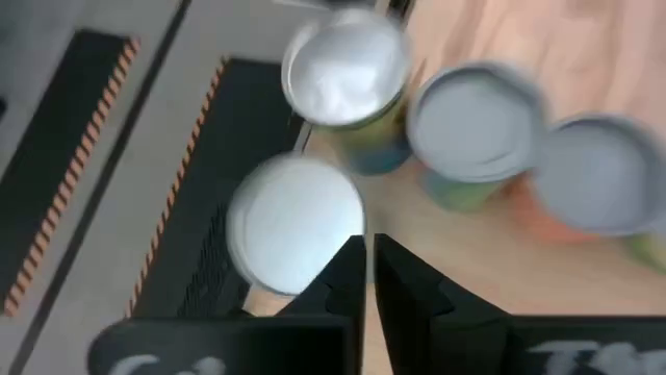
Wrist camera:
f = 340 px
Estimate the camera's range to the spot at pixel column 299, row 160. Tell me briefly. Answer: Roughly 15.7 centimeters from the viewpoint.
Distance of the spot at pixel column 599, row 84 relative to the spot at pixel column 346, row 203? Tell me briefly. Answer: 20.2 centimeters
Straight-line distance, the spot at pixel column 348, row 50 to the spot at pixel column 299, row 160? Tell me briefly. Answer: Close to 5.8 centimeters.
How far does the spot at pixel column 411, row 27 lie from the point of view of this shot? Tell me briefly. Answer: About 26.4 centimeters from the camera.
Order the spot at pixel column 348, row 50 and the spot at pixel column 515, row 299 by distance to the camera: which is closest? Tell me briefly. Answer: The spot at pixel column 348, row 50 is in front.
